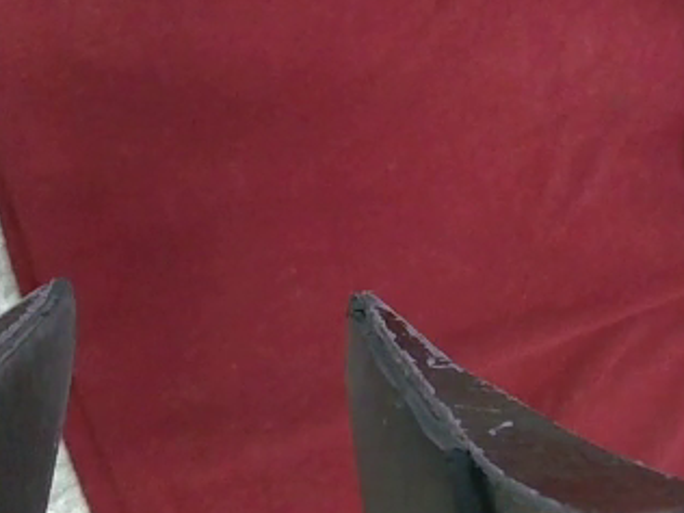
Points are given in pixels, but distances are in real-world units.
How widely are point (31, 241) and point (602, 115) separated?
8.83 inches

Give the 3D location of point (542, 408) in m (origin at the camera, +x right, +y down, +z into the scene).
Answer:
(0.082, 0.062, 0.365)

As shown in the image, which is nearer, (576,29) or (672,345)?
(576,29)

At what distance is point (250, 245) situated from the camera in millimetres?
284

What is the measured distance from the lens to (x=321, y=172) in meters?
0.291

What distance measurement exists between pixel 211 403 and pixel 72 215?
0.271 ft

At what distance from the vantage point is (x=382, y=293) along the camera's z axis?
1.032 ft

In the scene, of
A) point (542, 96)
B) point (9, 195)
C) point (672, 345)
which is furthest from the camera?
point (672, 345)

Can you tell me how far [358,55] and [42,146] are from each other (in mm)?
110

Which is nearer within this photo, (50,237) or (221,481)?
(50,237)

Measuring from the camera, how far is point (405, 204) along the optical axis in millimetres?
311

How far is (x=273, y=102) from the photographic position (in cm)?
27.6

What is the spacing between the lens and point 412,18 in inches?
11.57

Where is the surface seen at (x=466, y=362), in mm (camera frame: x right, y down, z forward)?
(47, 41, 340)

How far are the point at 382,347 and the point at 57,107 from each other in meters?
0.163

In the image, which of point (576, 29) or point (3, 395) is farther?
point (576, 29)

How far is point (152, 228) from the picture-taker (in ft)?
0.872

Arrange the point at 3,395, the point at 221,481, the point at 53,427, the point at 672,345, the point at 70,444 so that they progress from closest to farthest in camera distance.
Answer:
the point at 3,395 < the point at 53,427 < the point at 70,444 < the point at 221,481 < the point at 672,345

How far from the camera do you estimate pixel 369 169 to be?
0.300 meters

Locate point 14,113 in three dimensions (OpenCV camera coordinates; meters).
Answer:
(-0.096, -0.042, 0.237)

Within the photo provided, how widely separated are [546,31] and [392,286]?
111 mm

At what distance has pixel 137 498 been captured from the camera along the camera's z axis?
285 mm

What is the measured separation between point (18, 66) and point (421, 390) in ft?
0.599
